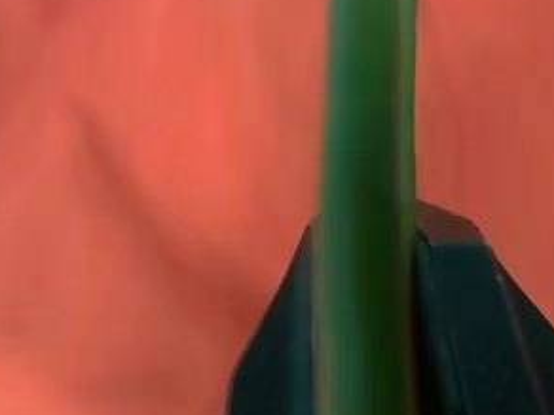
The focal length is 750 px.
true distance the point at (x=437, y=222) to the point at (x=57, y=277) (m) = 0.113
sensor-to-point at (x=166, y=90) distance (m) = 0.188
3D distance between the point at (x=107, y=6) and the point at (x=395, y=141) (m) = 0.145
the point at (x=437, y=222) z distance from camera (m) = 0.075
